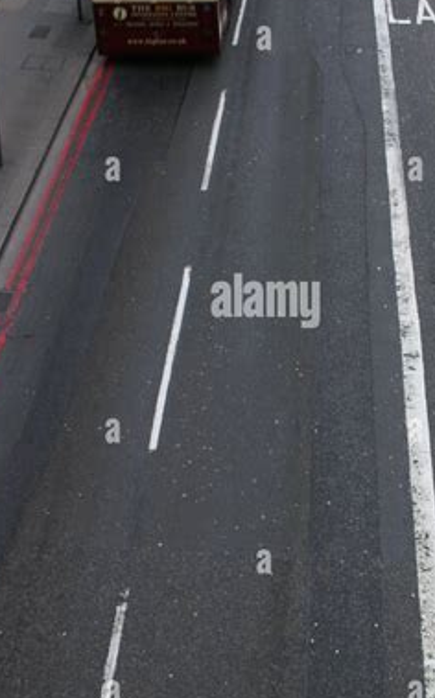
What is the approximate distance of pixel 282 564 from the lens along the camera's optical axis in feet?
35.8

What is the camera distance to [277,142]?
737 inches

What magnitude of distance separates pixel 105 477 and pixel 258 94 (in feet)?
35.0

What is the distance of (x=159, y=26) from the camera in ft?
69.4

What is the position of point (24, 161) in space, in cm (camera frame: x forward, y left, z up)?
(1825, 331, 324)

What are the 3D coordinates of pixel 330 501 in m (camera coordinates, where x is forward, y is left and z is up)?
(11.59, -1.26, -1.69)

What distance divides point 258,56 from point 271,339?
986 cm

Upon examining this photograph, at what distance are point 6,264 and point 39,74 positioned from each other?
275 inches

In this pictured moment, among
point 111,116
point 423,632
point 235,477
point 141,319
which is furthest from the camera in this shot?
point 111,116

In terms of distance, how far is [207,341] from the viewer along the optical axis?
14.0m

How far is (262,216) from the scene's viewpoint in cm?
1661

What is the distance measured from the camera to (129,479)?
12013 mm

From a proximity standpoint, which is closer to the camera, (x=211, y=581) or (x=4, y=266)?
(x=211, y=581)

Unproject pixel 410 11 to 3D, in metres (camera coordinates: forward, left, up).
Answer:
(23.60, -4.36, 7.64)

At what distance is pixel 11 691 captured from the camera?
978 centimetres

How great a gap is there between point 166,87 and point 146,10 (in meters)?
1.56

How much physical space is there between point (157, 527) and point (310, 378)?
309 cm

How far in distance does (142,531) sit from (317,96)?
1149cm

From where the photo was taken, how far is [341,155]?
18182 mm

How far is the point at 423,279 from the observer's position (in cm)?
1497

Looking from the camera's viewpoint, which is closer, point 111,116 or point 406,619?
point 406,619

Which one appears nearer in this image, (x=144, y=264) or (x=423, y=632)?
(x=423, y=632)

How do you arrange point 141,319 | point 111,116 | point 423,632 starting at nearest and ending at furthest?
point 423,632, point 141,319, point 111,116
